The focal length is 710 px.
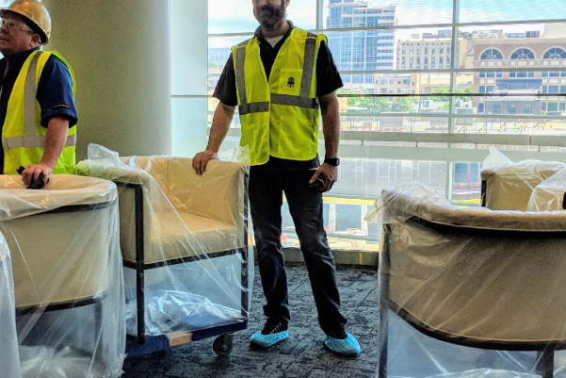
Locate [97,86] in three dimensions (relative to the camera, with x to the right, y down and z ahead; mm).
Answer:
(-947, -525, 3514)

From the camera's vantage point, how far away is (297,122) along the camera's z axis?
283cm

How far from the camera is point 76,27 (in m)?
3.43

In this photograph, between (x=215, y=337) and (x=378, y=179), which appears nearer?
(x=215, y=337)

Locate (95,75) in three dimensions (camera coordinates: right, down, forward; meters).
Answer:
(-0.95, -0.58, 3.50)

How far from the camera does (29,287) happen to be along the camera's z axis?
186 centimetres

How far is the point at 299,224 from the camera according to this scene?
115 inches

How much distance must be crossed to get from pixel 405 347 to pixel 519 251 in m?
0.53

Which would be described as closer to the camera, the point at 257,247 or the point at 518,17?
the point at 257,247

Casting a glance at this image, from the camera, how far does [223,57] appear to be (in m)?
10.9

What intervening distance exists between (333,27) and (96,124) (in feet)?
25.2

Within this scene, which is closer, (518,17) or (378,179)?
(378,179)

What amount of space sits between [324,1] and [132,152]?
7.54 meters

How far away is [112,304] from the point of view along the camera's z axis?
82.1 inches

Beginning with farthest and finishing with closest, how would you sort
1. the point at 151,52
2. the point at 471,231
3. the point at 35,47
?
the point at 151,52 → the point at 35,47 → the point at 471,231

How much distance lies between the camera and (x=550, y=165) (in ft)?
9.14

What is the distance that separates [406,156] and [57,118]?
235 cm

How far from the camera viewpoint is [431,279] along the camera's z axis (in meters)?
1.84

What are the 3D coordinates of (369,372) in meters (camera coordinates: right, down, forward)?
(0.31, 0.68, 2.75)

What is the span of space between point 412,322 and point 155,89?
2207 millimetres

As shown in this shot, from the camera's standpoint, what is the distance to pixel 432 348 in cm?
209

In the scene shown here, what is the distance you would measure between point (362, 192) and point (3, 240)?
3.31 metres

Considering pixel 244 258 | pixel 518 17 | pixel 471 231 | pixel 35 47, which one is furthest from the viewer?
pixel 518 17
